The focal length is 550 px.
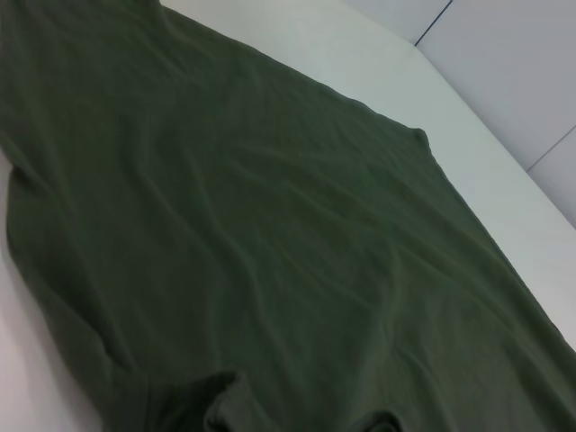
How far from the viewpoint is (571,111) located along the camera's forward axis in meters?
0.966

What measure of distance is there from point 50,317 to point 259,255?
0.449 feet

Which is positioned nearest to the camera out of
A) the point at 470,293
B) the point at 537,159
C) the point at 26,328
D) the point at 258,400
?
the point at 26,328

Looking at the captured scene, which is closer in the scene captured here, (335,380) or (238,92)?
(335,380)

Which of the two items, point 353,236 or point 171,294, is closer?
point 171,294

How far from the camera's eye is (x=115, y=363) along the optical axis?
22.0cm

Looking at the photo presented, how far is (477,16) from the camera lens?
1122 millimetres

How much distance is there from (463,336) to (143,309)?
255mm

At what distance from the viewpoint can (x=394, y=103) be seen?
78.2 centimetres

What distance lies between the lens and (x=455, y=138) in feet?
2.792

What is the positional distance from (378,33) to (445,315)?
788 millimetres

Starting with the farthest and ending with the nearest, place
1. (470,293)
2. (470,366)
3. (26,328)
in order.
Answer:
(470,293)
(470,366)
(26,328)

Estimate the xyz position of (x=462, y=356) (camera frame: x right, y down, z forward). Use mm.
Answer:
(125, 96, 385)

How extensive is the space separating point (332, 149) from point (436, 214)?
0.421ft

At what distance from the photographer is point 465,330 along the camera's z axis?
0.414 meters

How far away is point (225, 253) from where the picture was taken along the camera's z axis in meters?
0.315

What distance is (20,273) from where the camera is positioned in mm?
232

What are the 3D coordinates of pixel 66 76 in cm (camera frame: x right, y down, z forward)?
(-13.5, -9.0, 34.5)

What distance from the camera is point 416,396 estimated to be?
0.324 m

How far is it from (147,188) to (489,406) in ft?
0.852

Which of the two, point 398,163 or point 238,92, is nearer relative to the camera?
point 238,92

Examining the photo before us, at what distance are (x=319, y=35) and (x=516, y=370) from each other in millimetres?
553

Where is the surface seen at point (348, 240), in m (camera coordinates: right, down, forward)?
(0.050, 0.016, 0.409)
